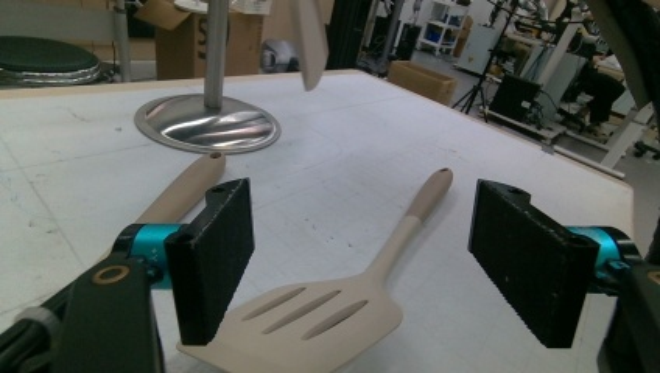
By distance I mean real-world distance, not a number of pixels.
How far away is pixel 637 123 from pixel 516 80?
849 millimetres

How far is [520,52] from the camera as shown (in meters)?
3.503

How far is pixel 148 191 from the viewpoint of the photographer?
0.250m

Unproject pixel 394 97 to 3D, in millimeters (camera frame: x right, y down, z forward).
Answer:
(117, -163, 614)

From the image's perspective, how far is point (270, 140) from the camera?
358 millimetres

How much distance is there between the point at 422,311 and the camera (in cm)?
21.1

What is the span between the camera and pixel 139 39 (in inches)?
89.04

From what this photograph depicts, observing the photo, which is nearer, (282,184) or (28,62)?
(282,184)

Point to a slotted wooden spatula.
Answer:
(312, 322)

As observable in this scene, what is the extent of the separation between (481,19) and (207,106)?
4642 millimetres

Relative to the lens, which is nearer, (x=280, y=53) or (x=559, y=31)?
(x=280, y=53)

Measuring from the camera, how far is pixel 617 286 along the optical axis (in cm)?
6.7

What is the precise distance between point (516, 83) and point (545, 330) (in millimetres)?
3145

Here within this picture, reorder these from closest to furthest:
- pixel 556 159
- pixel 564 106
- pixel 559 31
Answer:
pixel 556 159 < pixel 559 31 < pixel 564 106

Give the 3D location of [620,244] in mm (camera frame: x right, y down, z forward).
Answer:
(63, 13, 73)

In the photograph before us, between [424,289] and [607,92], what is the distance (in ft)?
12.646

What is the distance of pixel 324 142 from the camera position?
15.32 inches

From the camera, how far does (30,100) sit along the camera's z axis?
32.4cm
